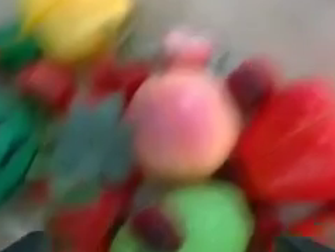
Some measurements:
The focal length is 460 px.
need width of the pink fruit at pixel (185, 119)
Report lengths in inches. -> Close to 2.0 inches.
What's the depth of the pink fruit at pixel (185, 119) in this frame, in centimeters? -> It's roughly 20.9 centimeters from the lens.
